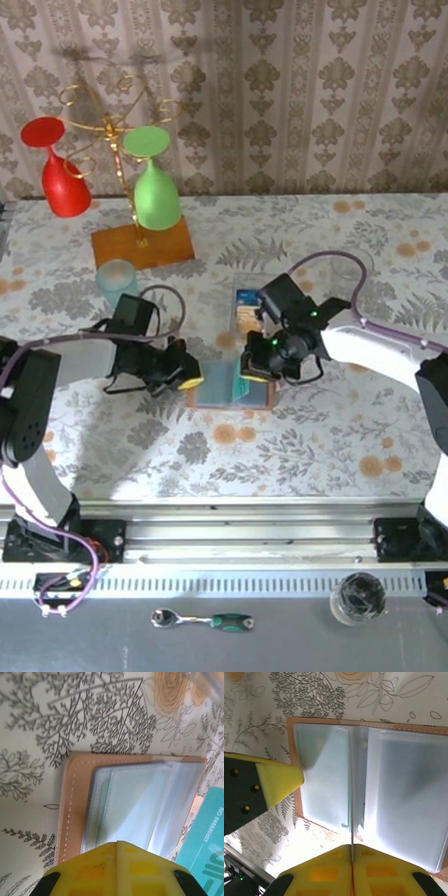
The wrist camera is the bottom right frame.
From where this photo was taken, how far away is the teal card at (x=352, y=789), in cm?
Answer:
13.6 cm.
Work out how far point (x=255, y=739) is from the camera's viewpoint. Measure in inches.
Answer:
8.6 in.
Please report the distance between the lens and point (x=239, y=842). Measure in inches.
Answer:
14.8 in.
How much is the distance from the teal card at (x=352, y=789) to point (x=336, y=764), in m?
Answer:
0.023 m.
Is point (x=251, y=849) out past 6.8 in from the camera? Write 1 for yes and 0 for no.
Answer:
1
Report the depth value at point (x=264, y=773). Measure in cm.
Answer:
13.5 cm.
